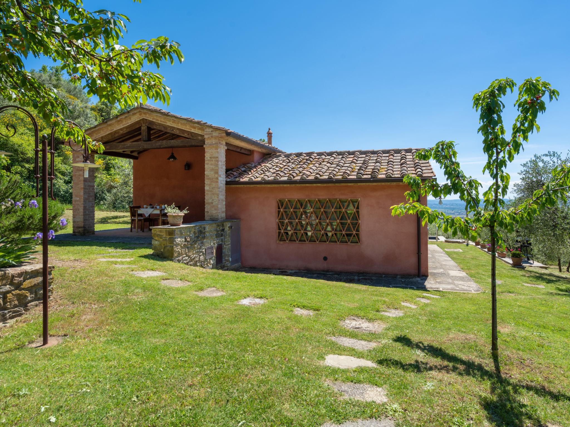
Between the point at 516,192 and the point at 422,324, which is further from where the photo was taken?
the point at 516,192

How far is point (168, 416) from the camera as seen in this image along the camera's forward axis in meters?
2.14

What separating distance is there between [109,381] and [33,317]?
209 centimetres

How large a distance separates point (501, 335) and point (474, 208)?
1.92m

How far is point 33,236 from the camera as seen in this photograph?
5.00 m

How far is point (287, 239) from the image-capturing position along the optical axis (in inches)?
372

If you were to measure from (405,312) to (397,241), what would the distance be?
12.5 feet

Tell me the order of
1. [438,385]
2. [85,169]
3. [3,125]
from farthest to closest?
[3,125] → [85,169] → [438,385]

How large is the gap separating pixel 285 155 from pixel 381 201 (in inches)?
181

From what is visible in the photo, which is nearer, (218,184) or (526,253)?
(218,184)

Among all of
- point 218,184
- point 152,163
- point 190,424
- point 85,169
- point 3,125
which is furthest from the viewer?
point 3,125

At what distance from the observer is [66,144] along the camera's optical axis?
6.15 metres

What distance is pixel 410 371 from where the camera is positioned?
2908 millimetres

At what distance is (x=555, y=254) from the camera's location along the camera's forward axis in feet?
38.2

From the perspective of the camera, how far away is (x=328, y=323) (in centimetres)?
412

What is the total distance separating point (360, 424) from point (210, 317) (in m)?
2.45

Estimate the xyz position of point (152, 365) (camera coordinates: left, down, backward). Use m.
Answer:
(1.22, 1.40, -2.77)

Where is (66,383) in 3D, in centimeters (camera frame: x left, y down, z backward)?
(180, 139, -247)

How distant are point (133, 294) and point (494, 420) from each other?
455cm

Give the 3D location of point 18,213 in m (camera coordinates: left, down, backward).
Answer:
(5.06, 0.00, -5.72)

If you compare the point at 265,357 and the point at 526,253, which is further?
the point at 526,253

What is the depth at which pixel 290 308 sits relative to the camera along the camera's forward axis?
464 centimetres

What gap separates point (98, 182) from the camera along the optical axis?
2589 cm
